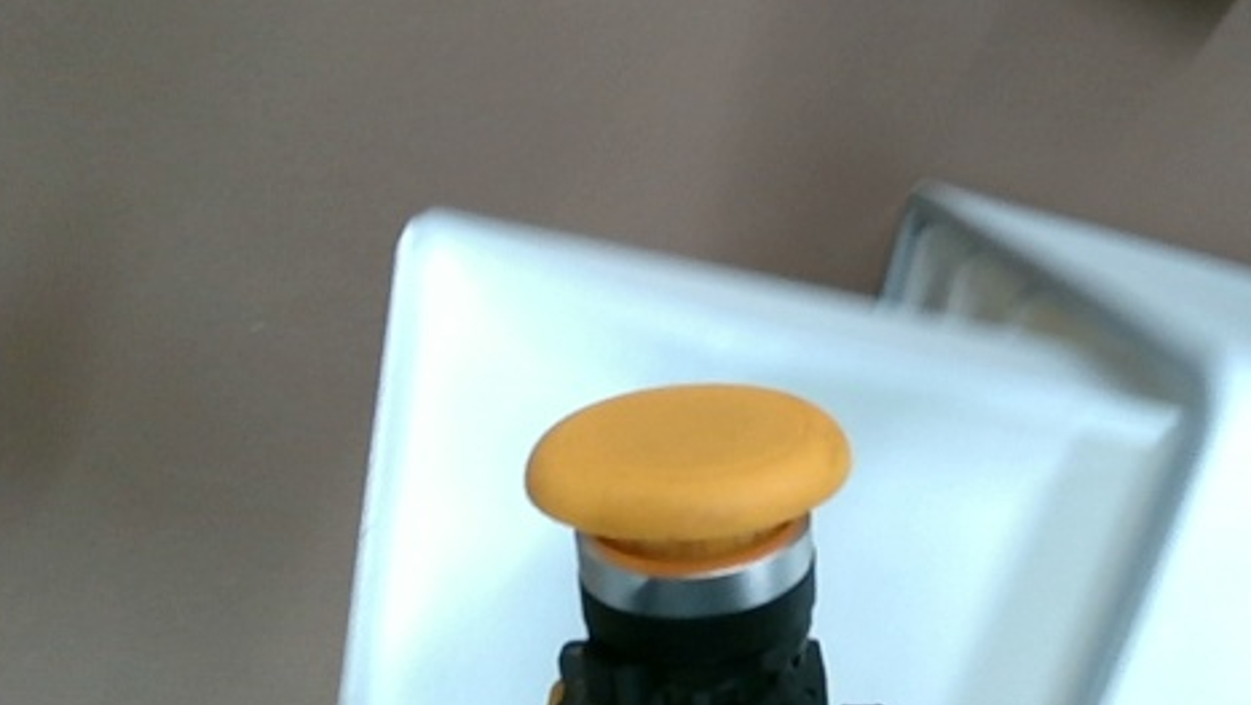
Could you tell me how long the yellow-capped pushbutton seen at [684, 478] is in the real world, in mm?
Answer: around 38 millimeters
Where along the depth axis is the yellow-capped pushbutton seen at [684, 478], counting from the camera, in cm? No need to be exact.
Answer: The camera is 12 centimeters from the yellow-capped pushbutton seen at [684, 478].
